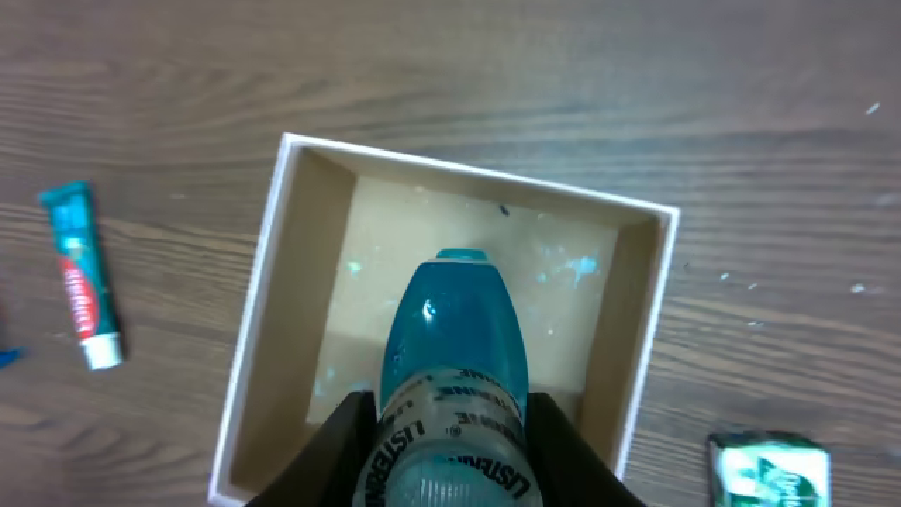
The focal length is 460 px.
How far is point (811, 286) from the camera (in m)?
0.281
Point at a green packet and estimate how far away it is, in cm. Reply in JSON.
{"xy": [767, 472], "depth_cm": 25.5}
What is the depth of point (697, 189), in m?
0.292
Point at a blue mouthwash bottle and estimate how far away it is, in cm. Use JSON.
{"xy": [458, 338], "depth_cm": 10.8}
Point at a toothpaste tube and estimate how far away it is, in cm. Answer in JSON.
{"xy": [79, 276], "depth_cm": 33.1}
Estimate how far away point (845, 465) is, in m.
0.275
